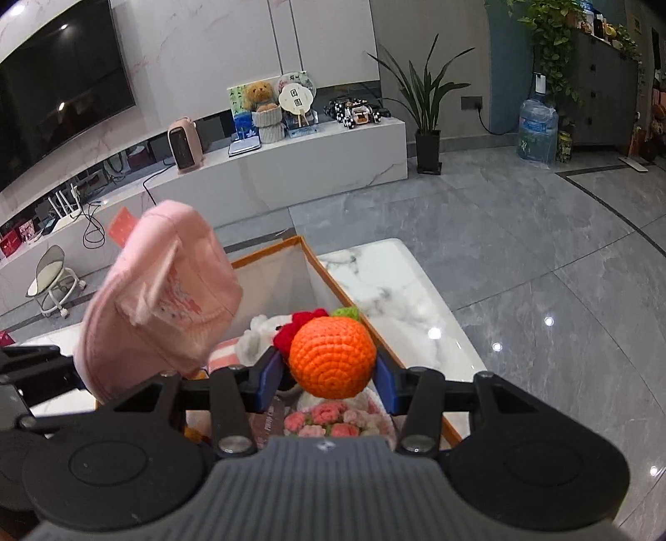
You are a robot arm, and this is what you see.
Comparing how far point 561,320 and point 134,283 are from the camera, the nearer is point 134,283.
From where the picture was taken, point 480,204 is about 1.24 metres away.
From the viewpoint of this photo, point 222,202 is 1.34 metres away.
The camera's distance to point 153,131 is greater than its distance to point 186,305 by 1.10 metres.
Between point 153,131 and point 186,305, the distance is 1.55 metres.
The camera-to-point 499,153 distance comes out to 1.67 metres.
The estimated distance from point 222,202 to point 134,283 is 1.31 metres.
